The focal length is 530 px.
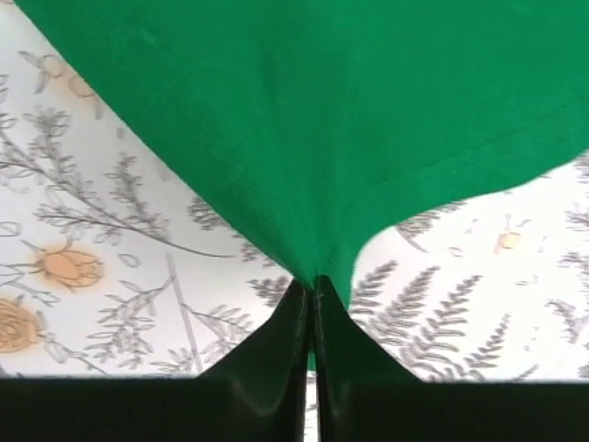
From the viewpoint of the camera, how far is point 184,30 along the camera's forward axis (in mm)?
147

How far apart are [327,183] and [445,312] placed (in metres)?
0.08

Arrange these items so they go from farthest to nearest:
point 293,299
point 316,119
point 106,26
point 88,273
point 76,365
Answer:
point 76,365
point 88,273
point 316,119
point 106,26
point 293,299

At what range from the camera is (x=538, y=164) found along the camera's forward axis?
0.596 feet

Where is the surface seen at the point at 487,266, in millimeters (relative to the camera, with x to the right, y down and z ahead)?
(76, 18, 207)

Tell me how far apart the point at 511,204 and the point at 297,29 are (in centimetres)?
10.1

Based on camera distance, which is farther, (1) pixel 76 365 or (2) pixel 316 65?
(1) pixel 76 365

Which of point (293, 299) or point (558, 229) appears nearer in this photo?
point (293, 299)

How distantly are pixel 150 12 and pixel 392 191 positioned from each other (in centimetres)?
9.5

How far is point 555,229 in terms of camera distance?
0.653 ft

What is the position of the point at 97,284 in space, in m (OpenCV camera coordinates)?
(-0.070, 0.023, 0.192)

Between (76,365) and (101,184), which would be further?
(76,365)

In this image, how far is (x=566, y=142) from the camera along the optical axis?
7.01 inches

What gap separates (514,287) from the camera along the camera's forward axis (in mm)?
214

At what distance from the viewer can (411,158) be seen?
0.582ft

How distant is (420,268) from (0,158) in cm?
14.8

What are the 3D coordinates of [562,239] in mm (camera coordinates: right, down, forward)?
(105, 7, 202)

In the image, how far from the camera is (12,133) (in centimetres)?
15.8

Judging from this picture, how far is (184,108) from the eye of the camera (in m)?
0.16

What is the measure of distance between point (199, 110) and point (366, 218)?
0.07 meters

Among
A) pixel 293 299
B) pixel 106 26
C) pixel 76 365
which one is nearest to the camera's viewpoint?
pixel 293 299

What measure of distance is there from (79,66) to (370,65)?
0.08 meters

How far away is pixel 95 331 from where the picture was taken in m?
0.20
